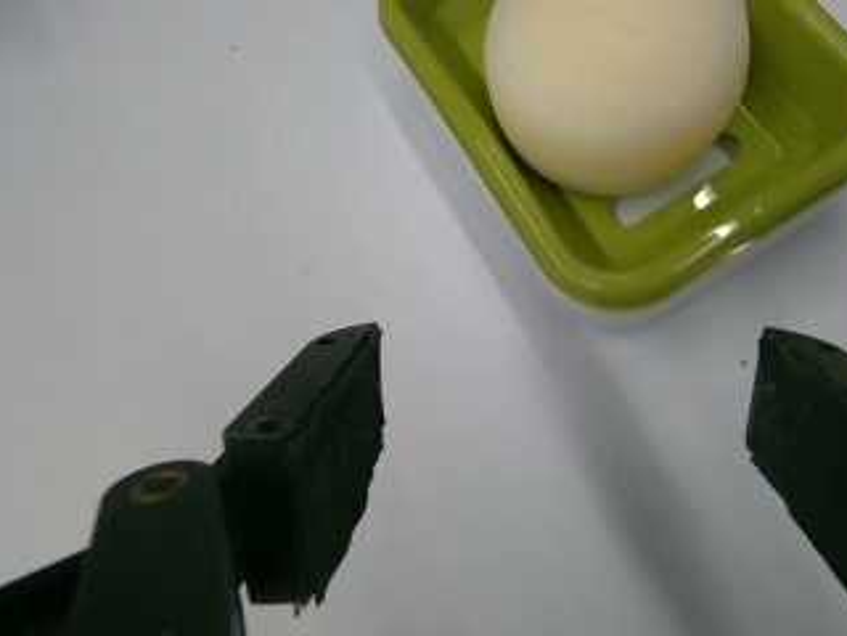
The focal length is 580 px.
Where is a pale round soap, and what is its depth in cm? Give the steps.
Pixel: (618, 86)
Opposite edges: (490, 98), (737, 98)
Span in the image = 737 - 490 = 247 px
True span ≈ 6.0 cm
Distance from the camera = focal length · true span / span in the image = 580 · 6.0 / 247 = 14.1 cm
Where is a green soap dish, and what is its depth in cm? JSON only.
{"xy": [829, 125], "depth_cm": 14.5}
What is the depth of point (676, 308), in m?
0.164
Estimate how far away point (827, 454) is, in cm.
7.7
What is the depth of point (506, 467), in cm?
16.3
